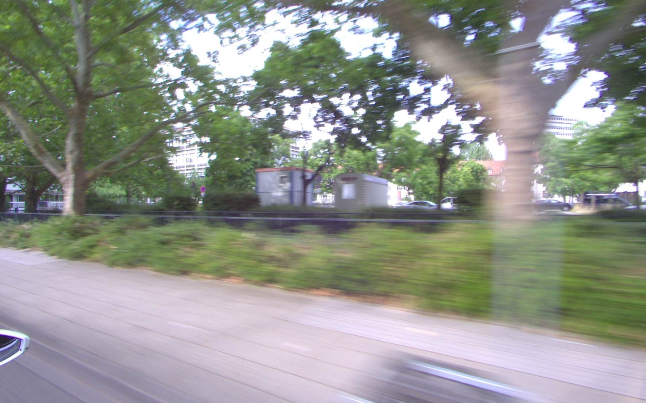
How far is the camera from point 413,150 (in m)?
28.1

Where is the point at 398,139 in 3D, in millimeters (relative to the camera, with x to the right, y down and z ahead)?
(5615, -4410, 24830)

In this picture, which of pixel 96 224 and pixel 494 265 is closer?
pixel 494 265

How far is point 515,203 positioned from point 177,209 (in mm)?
17802

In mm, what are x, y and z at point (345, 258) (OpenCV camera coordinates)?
(311, 753, 4582)

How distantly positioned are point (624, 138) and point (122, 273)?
18.6 meters

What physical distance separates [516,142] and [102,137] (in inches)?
735

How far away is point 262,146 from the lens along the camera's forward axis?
1824cm

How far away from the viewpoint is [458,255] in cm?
397

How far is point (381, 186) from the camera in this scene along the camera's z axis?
20.6m

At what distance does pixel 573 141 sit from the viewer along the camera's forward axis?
63.6 feet

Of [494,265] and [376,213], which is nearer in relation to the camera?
[494,265]

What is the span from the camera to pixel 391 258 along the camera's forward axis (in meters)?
4.51

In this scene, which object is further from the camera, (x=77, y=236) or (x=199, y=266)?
(x=77, y=236)

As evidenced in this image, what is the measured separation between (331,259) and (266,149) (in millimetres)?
17195

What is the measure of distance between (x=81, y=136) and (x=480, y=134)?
16.6 m

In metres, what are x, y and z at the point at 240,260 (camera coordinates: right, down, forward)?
(-1.36, 0.94, 5.51)

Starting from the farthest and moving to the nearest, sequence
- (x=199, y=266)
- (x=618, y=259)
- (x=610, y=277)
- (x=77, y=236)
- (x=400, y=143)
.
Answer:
1. (x=400, y=143)
2. (x=77, y=236)
3. (x=199, y=266)
4. (x=618, y=259)
5. (x=610, y=277)

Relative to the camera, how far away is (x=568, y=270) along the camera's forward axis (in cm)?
334

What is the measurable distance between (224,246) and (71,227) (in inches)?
252

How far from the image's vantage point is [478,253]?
3920mm

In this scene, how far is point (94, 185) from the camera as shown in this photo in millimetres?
11228

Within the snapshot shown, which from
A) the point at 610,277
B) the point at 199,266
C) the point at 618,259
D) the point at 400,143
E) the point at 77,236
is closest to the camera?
the point at 610,277
